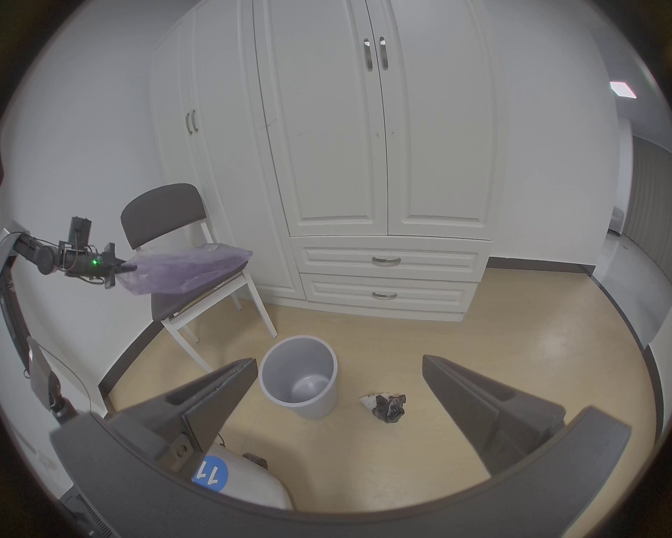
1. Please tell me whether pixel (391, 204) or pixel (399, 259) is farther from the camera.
Pixel (399, 259)
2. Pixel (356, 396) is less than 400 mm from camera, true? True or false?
False
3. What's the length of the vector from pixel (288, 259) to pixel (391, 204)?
509 mm
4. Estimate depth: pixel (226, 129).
539 mm
